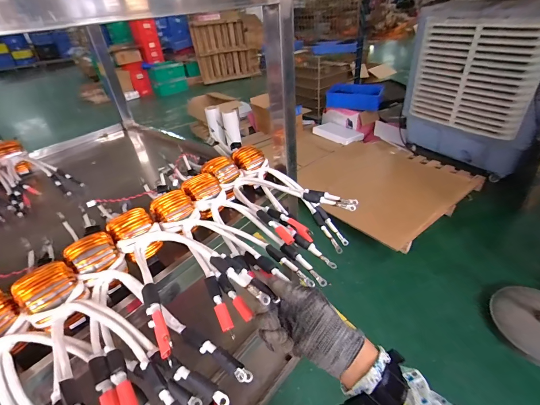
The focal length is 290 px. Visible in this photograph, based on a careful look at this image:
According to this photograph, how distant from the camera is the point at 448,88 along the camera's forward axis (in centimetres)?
215.0

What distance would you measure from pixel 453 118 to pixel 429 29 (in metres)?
0.708

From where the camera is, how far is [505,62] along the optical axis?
1975 mm

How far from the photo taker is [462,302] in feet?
4.746

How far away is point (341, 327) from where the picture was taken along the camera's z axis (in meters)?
0.318

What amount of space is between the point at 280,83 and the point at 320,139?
2345 millimetres

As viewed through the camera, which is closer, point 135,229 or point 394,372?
point 394,372

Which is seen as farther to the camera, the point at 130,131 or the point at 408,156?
the point at 408,156

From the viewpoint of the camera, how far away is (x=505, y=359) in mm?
1289

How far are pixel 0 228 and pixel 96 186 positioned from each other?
0.670 ft

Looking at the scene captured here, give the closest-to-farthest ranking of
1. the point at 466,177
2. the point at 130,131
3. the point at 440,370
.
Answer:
1. the point at 130,131
2. the point at 440,370
3. the point at 466,177

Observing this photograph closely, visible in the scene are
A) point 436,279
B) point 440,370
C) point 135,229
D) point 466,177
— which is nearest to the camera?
point 135,229

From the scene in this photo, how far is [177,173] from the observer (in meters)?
0.593

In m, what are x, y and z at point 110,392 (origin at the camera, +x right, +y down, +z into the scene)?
(-0.166, 0.198, 0.298)

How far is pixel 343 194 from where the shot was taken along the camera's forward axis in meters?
2.353

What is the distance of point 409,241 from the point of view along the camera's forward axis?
1893 mm

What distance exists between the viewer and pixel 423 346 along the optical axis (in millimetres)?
1380

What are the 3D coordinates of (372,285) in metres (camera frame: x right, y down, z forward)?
(0.563, 0.456, 1.540)

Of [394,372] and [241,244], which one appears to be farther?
[241,244]

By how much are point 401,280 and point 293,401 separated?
85.6 cm

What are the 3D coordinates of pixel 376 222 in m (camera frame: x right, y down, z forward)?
(0.793, 0.152, 2.102)

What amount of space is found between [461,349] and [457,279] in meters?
0.525

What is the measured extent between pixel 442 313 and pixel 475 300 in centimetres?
18.7
